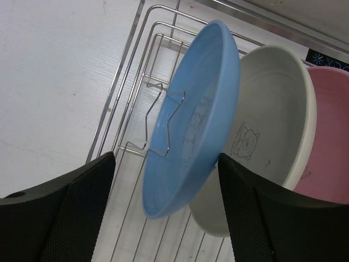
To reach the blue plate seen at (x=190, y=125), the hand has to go right.
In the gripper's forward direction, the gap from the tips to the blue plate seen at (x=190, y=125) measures 3.0 in.
